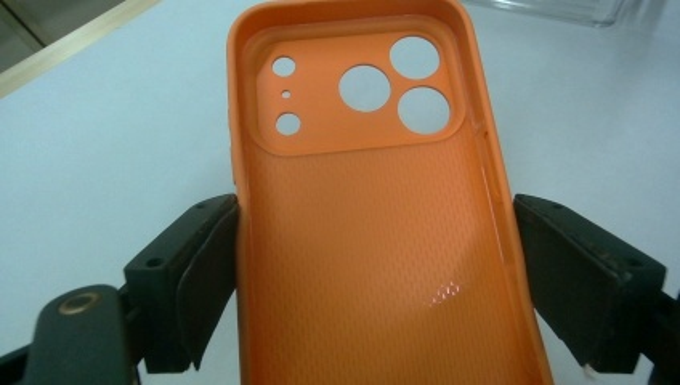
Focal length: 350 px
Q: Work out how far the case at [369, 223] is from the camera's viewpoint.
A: 8.9 cm
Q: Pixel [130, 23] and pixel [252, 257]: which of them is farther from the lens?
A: Pixel [130, 23]
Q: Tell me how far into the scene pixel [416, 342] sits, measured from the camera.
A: 8.2 cm
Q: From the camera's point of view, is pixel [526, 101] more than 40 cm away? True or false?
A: False
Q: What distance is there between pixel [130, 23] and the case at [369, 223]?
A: 34.0 cm
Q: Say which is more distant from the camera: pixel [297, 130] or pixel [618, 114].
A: Pixel [618, 114]
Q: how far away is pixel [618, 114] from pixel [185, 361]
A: 22.0 cm
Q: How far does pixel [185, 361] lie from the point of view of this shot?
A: 6.4 cm
